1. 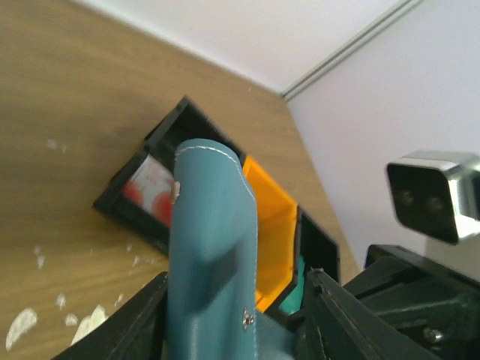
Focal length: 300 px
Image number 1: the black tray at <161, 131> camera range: 32.5 centimetres
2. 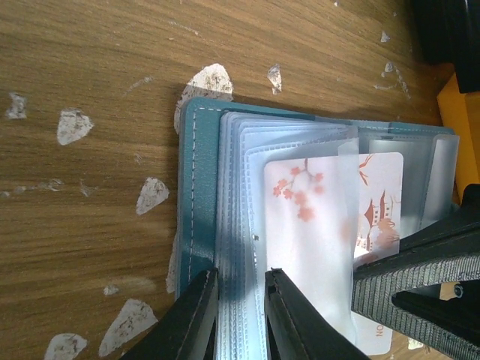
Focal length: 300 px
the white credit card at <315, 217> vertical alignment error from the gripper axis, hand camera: 1.4 centimetres up
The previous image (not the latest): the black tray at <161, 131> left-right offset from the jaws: 8.6 centimetres to the left
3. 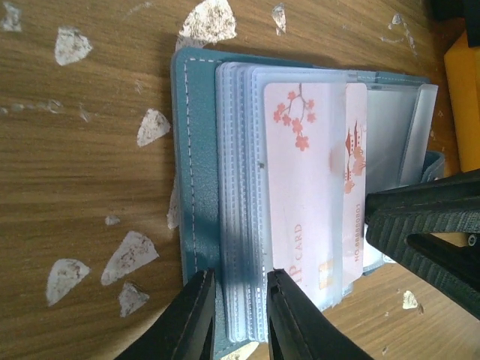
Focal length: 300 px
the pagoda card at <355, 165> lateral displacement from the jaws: 4.7 centimetres to the right
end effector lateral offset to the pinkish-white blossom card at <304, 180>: 2.2 centimetres to the right
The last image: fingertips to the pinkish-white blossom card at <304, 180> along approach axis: 2.1 centimetres
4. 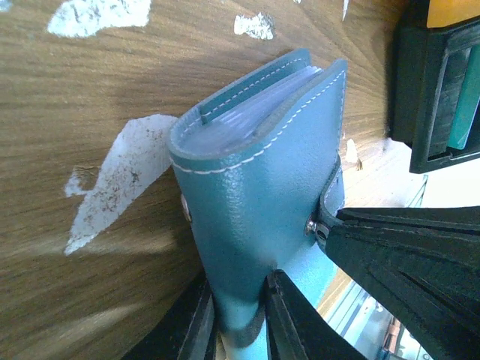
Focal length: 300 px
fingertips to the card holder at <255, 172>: 5.1 centimetres
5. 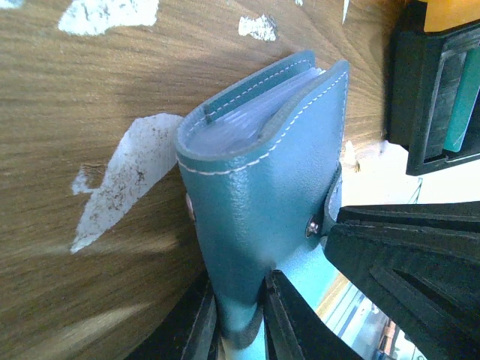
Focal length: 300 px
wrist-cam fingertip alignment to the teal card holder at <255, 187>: 0.3 centimetres to the right, 4.5 centimetres up
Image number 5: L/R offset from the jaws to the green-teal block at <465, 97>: 15.1 centimetres to the right
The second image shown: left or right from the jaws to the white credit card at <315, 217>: Right
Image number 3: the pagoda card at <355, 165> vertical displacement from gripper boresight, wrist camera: 2.7 centimetres up
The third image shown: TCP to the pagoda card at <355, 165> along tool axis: 4.0 centimetres
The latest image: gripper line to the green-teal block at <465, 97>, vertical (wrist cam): 4.0 centimetres up
